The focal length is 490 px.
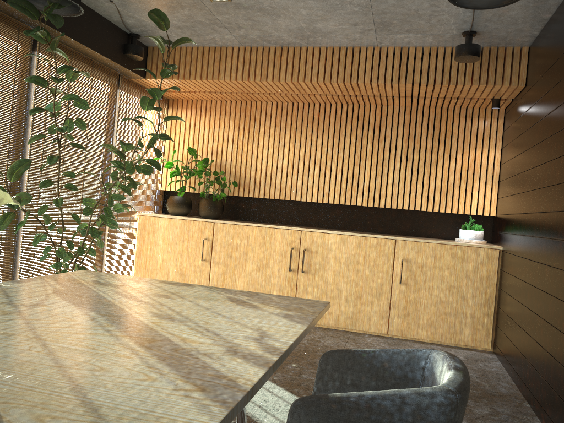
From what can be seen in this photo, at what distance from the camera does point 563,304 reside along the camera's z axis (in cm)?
353

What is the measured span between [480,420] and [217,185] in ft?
15.9

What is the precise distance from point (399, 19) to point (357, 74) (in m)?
1.01

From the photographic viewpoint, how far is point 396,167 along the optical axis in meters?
6.77

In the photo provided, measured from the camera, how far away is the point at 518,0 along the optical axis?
133 inches

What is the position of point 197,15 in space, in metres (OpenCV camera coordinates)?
(-0.91, -2.11, 5.25)

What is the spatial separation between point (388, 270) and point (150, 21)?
162 inches

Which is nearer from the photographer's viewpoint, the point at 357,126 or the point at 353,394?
the point at 353,394

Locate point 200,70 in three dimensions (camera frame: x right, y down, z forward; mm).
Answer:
(-1052, -1810, 6281)

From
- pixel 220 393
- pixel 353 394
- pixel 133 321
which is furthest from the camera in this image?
pixel 133 321

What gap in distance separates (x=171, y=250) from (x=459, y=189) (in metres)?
4.12

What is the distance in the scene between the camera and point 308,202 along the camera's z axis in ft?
23.8

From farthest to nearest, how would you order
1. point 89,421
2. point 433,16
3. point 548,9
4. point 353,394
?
point 433,16 > point 548,9 > point 353,394 > point 89,421

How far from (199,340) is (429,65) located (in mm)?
4949

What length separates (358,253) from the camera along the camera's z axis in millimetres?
6273

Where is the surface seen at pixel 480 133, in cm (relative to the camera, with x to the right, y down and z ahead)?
(265, -105, 651)

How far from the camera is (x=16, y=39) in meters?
4.67

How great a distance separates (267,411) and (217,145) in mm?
4650

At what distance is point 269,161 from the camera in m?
7.21

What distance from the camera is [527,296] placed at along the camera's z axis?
4523 millimetres

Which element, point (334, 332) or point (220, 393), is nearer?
point (220, 393)

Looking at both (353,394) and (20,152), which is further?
(20,152)

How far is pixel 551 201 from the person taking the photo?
13.3ft
